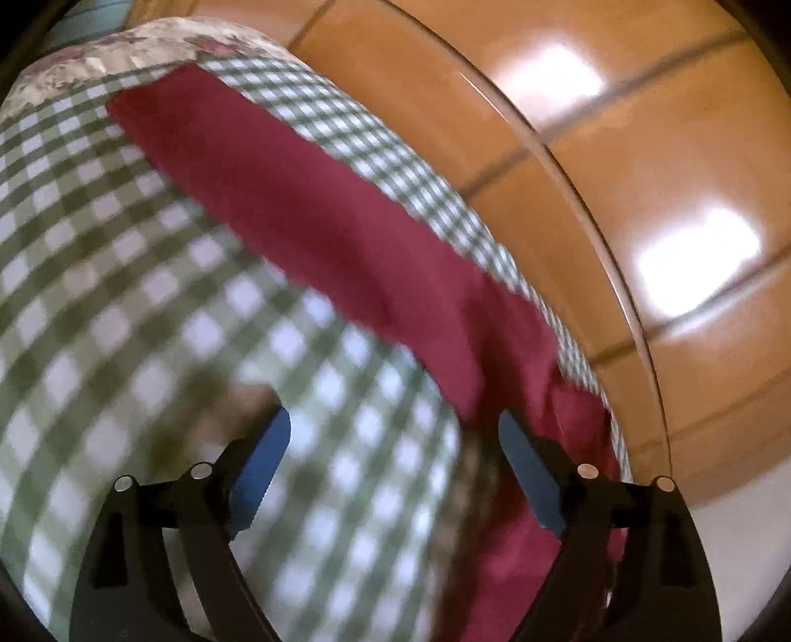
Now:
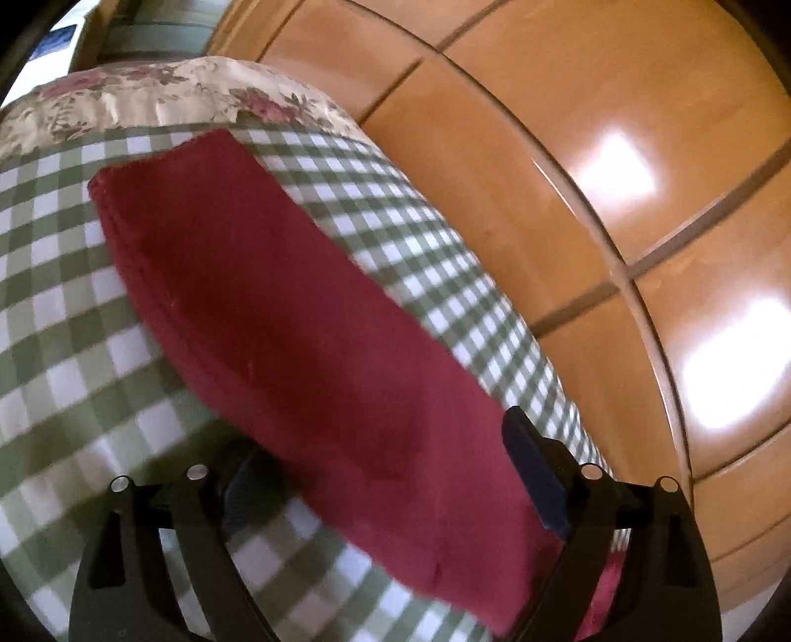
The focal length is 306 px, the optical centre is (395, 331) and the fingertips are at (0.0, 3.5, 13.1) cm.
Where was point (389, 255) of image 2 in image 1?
[322, 130]
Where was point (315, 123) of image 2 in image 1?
[254, 52]
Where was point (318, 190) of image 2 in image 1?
[262, 93]
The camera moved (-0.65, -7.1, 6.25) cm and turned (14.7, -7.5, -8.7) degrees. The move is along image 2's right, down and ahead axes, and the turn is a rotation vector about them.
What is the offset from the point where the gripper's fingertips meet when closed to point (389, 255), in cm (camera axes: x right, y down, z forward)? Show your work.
Same point in image 1: (322, 130)
Lens distortion: too large to triangulate
Depth ≈ 19.9 cm
Right of the camera ≈ -0.4 cm
Down from the camera ≈ -5.1 cm
From the fingertips = (right, down, depth) - fingertips = (-0.4, -5.1, 19.9) - (0.0, 3.5, 13.1) = (-0.4, -8.6, 6.8) cm
Between the fingers? no
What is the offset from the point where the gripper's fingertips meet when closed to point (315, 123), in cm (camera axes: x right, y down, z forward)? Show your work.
Same point in image 1: (254, 52)
Lens distortion: too large to triangulate
Depth ≈ 21.8 cm
Right of the camera ≈ -7.1 cm
Down from the camera ≈ -18.5 cm
From the fingertips = (right, down, depth) - fingertips = (-7.1, -18.5, 21.8) - (0.0, 3.5, 13.1) = (-7.1, -22.0, 8.7) cm
Between the fingers? no
